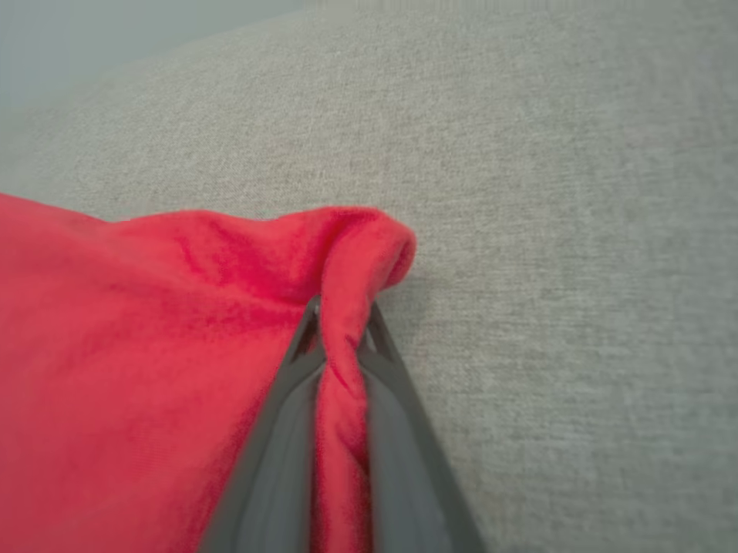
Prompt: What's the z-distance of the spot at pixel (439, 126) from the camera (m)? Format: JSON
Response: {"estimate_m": 0.151}

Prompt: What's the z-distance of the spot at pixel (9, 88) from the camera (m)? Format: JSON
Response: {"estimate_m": 0.654}

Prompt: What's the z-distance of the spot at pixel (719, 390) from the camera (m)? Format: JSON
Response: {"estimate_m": 0.088}

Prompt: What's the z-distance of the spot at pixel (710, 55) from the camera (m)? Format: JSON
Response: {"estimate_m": 0.145}

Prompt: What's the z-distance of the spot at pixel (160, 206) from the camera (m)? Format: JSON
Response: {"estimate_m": 0.165}

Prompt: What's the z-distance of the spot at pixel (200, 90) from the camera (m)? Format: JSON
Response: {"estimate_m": 0.225}

